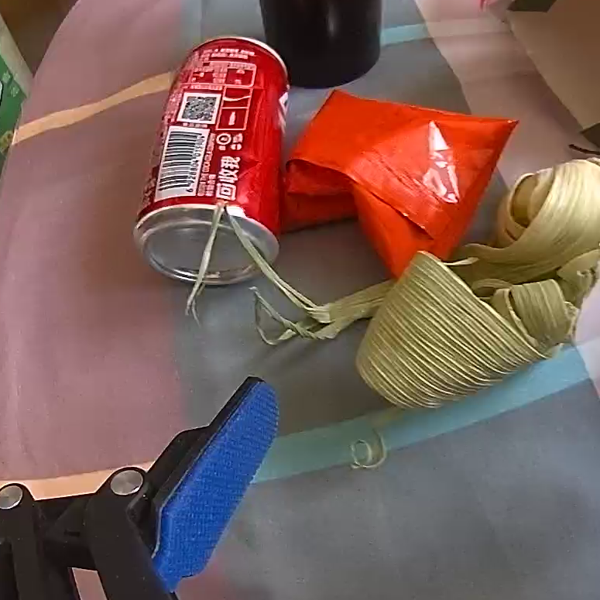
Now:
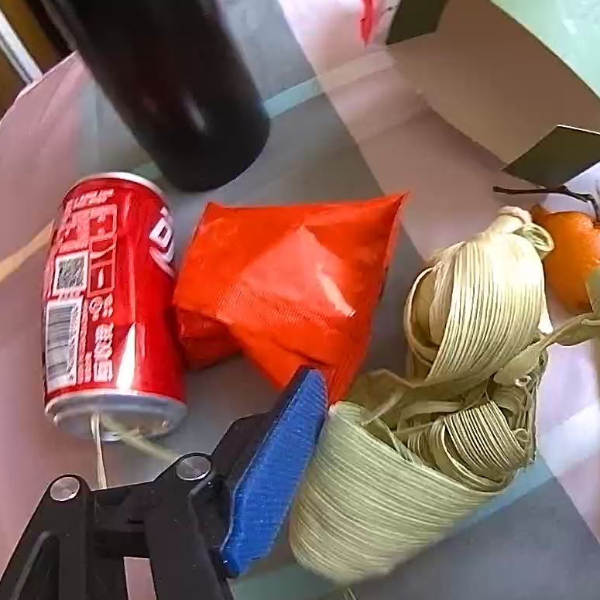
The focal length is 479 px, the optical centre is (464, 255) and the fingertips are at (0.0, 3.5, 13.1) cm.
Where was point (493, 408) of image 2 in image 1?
[554, 284]
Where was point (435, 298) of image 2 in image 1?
[536, 188]
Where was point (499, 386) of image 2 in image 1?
[560, 278]
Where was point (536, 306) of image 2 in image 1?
out of view
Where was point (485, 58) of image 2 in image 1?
[590, 39]
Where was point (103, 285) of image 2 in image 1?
[234, 124]
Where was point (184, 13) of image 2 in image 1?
out of view
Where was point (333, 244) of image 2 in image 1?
[453, 142]
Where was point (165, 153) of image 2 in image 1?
[288, 44]
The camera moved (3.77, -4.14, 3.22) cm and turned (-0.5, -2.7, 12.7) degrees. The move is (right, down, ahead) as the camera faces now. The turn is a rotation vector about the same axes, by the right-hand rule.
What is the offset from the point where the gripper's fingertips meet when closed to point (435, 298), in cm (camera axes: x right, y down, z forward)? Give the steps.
Match in image 1: (536, 188)
Lens distortion: small
With the camera's turn undone = (536, 188) rotated by (0.5, 2.7, -12.7) degrees = (542, 166)
Disparity in y = 166 - 298 = -132 px
Pixels from centre = 166 - 255 = -89 px
Depth = (focal length * move down - pixels from centre * move ahead) / disparity = (479 * (-4.14) - (-89) * 3.22) / (-132) = (-1983.06 - (-286.58)) / (-132) = -1696.48 / (-132) = 12.9 cm
Right of the camera = (x - centre x) * depth / focal length = (435 - 464) * 12.9 / 479 = -0.8 cm
Down from the camera = (y - centre y) * depth / focal length = (298 - 255) * 12.9 / 479 = 1.2 cm
Offset = (right, down, depth) - fingertips = (-0.8, 1.2, 12.9) - (0.0, 3.5, 13.1) = (-0.8, -2.3, -0.2) cm
If I closed now, would that point be between the fingertips? no
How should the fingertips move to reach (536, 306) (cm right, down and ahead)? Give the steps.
Match in image 1: out of view, so can't triangulate
Depth: about 13.2 cm
Right of the camera = (x - centre x) * depth / focal length = (536 - 464) * 13.2 / 479 = 2.0 cm
Down from the camera = (y - centre y) * depth / focal length = (306 - 255) * 13.2 / 479 = 1.4 cm
Offset = (right, down, depth) - fingertips = (2.0, 1.4, 13.2) - (0.0, 3.5, 13.1) = (2.0, -2.1, 0.1) cm
If I closed now, would that point be between the fingertips? no
